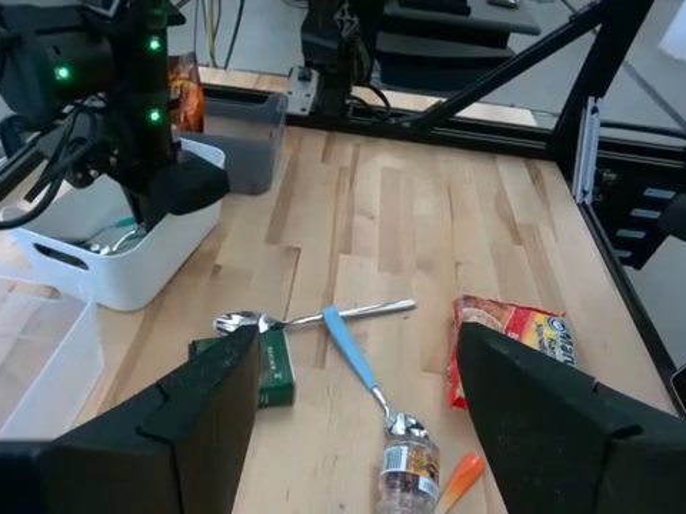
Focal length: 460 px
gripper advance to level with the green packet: 22.2 cm
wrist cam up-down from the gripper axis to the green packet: 15.6 cm down
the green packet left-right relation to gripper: left
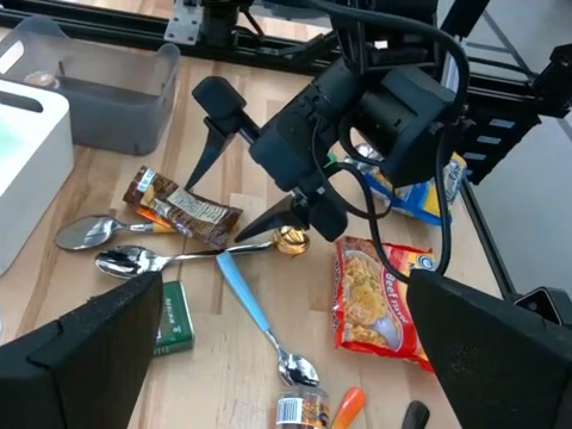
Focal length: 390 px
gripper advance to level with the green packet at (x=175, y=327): 17.7 cm
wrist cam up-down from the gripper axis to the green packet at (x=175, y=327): 14.2 cm down
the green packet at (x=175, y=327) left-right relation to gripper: left
